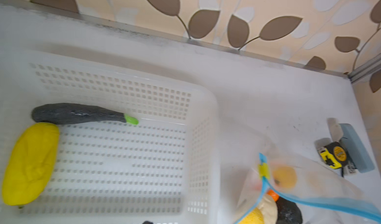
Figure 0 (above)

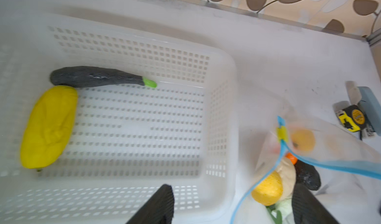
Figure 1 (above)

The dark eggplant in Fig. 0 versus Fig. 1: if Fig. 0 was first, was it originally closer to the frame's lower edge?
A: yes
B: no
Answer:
A
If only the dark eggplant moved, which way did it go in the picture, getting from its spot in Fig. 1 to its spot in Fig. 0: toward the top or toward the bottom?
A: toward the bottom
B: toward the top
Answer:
A
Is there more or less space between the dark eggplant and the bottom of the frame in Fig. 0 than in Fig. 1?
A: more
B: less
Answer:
B
